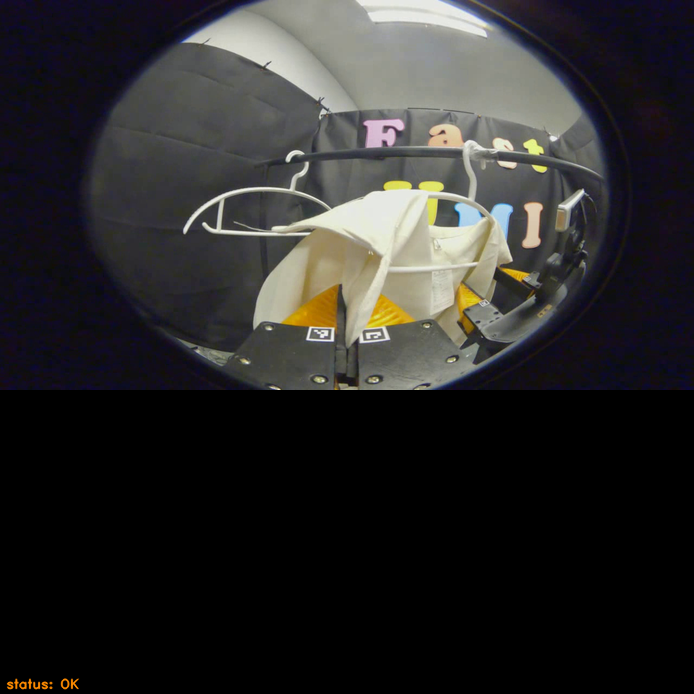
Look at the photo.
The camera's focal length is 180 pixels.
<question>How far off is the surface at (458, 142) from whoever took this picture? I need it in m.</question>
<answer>It's about 0.809 metres away.</answer>
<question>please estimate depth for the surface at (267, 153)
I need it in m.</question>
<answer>I'd say 0.842 metres.</answer>
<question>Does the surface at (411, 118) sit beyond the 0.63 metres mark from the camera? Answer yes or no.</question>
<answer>Yes.</answer>
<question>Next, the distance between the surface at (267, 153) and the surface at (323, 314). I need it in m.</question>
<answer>~0.932 metres</answer>
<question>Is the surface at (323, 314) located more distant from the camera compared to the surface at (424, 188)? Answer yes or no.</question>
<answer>No.</answer>
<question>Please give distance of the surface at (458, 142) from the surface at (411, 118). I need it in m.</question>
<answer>It's about 0.358 metres.</answer>
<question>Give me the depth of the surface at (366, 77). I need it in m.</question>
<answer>About 1.996 metres.</answer>
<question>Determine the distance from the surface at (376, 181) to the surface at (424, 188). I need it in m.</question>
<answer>0.271 metres or so.</answer>
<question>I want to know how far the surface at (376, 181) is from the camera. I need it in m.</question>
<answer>Around 0.952 metres.</answer>
